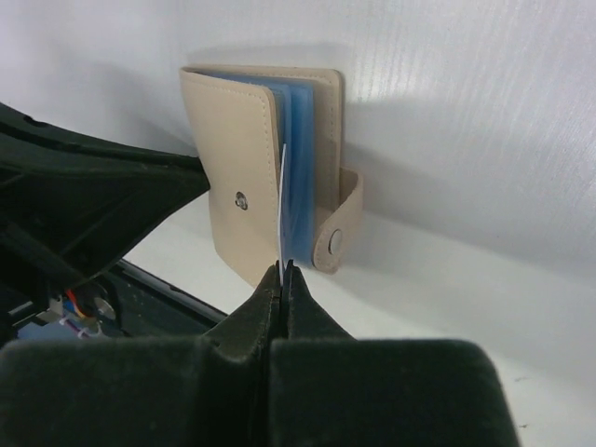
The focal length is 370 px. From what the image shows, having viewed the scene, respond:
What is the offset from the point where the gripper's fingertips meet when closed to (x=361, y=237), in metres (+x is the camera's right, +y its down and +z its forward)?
(0.037, -0.013, 0.033)

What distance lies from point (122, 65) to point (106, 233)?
95mm

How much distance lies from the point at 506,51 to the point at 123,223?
0.590ft

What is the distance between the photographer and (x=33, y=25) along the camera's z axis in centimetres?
22.0

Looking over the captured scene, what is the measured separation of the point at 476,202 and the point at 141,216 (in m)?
0.160

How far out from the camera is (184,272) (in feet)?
0.921

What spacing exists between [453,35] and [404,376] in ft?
0.411

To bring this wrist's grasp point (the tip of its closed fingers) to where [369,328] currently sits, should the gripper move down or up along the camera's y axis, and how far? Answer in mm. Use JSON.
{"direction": "down", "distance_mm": 40}

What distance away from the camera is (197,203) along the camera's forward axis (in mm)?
230

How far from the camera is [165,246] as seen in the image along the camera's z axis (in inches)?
10.83

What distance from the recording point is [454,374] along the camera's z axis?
32 millimetres

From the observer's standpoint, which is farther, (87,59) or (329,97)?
(87,59)

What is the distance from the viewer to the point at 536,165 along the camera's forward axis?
0.422 ft

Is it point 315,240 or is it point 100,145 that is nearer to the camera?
point 315,240

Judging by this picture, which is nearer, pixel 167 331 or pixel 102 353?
pixel 102 353

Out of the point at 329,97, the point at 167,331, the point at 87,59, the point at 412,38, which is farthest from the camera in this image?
the point at 167,331

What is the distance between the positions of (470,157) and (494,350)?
102mm

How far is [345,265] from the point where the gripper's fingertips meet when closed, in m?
0.057

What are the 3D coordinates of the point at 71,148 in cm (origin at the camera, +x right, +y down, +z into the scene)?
(-10.3, -3.4, 16.2)

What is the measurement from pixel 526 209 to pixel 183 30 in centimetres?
16.8

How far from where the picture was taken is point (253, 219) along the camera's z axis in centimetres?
16.8

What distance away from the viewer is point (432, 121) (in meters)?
0.138

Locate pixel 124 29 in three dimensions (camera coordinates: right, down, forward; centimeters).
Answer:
(-9.2, -10.2, 18.8)

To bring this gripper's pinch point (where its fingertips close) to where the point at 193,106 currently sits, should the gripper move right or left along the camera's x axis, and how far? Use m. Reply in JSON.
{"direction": "left", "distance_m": 0.044}

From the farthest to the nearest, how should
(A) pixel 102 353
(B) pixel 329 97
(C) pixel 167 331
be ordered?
(C) pixel 167 331, (B) pixel 329 97, (A) pixel 102 353

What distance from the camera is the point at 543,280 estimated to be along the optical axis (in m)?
0.149

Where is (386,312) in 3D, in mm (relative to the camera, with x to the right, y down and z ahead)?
(47, 48, 201)
